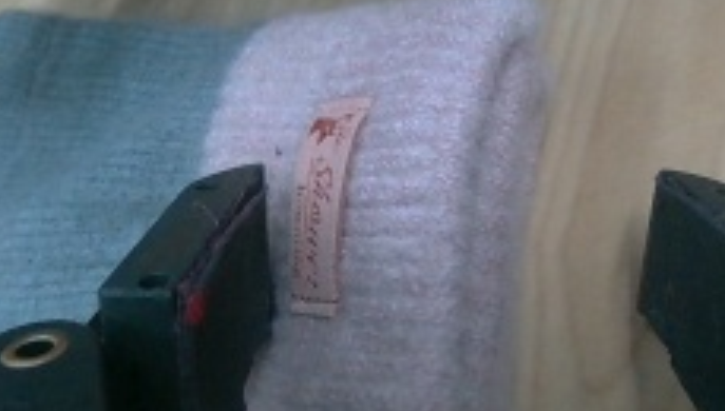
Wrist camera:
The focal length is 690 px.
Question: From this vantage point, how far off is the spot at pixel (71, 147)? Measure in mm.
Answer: Estimated at 173 mm.

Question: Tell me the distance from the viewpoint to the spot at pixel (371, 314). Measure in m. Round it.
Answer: Estimated at 0.10 m.

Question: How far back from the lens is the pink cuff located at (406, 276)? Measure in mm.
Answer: It's 94 mm away.

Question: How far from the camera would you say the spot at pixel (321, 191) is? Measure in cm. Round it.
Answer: It's 10 cm away.

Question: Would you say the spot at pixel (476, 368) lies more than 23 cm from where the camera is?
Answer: no

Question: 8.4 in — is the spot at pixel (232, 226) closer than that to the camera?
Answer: yes

